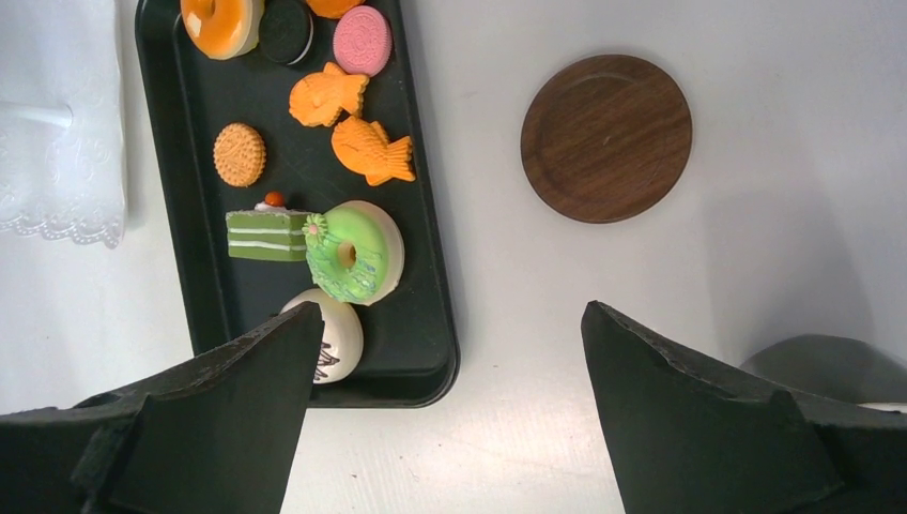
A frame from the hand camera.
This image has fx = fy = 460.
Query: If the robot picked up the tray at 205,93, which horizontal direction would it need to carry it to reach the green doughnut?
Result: right
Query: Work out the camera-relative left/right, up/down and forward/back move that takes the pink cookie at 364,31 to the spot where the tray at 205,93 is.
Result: left by 14.7cm, then down by 1.3cm, then forward by 7.7cm
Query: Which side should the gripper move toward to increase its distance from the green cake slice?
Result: right
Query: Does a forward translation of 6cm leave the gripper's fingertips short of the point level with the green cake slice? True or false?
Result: true
